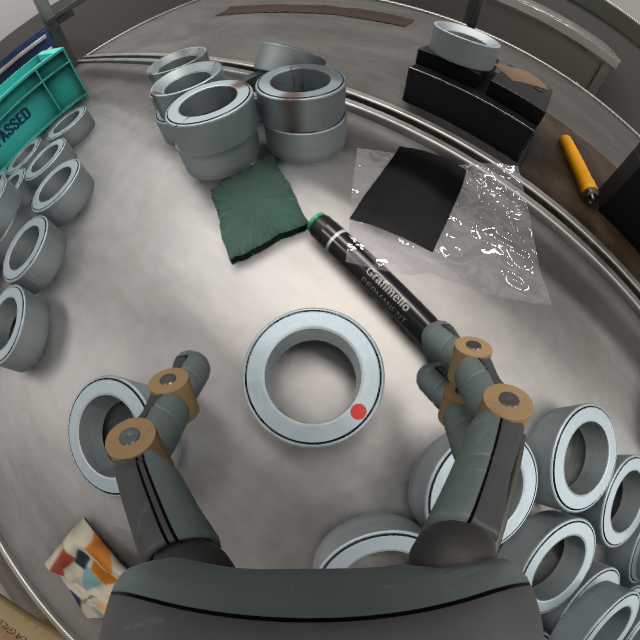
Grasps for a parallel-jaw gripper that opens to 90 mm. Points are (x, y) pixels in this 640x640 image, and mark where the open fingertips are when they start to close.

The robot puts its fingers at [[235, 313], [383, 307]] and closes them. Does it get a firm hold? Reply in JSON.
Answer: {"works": false, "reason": "slips"}

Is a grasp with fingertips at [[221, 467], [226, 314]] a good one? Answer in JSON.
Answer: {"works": false, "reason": "misses"}

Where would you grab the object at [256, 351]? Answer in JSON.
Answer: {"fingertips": [[233, 399], [395, 363]]}

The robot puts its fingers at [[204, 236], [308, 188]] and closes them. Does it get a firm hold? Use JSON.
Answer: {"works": true}

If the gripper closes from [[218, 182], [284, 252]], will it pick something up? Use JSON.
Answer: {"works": false, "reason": "blocked"}

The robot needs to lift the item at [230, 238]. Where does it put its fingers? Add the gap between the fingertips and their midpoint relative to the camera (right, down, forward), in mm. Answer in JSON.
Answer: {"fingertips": [[198, 224], [313, 189]], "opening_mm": 88, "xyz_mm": [-46, -82, 204]}

